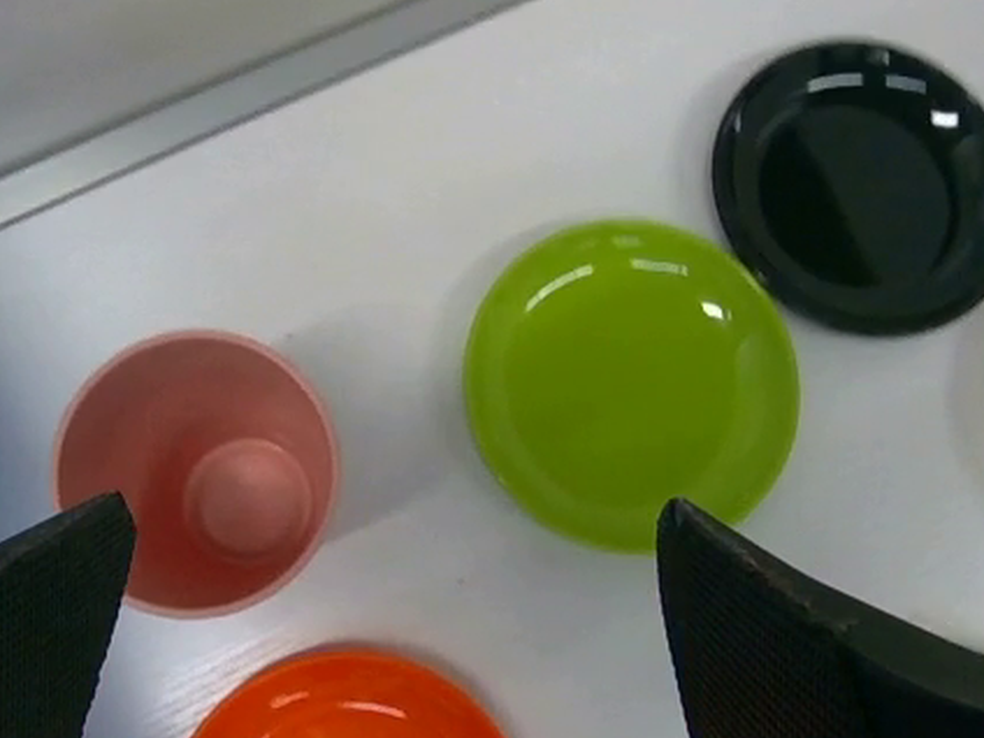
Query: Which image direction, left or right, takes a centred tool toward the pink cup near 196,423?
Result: left
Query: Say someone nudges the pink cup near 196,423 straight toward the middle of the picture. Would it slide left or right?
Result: right
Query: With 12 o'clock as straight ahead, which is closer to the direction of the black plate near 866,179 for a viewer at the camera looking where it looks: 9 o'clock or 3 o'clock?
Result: 3 o'clock
